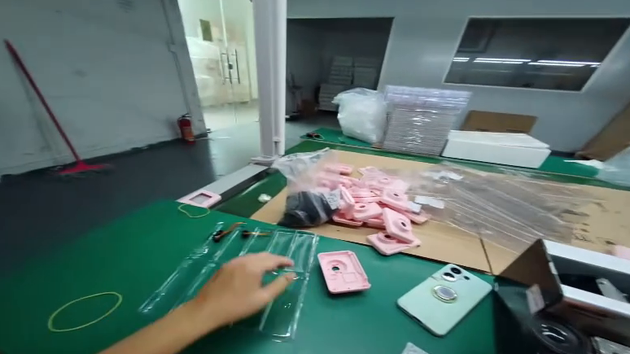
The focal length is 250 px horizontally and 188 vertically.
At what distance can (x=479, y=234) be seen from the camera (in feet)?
1.782

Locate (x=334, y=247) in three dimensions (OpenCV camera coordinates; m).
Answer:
(0.039, 0.187, 0.488)

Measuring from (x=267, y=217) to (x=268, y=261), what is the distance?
293mm

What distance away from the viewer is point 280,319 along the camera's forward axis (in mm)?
325

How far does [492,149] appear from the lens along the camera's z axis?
1.174m

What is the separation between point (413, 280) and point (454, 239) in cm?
18.8

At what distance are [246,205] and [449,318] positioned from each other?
532 mm

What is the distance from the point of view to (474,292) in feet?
1.264

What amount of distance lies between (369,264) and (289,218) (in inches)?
8.35

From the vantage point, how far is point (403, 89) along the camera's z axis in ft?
3.750

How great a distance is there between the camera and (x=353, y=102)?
4.453ft

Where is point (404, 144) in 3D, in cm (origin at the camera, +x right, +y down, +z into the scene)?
(42.0, -19.6, 123.1)

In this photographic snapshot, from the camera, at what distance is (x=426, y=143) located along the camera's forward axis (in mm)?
1190

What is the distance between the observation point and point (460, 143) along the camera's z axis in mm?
1197

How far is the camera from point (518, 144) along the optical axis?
117.6cm

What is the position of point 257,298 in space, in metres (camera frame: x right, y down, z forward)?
(-0.069, 0.188, 0.275)

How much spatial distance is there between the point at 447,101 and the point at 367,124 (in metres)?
0.394

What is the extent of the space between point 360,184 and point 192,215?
446 mm
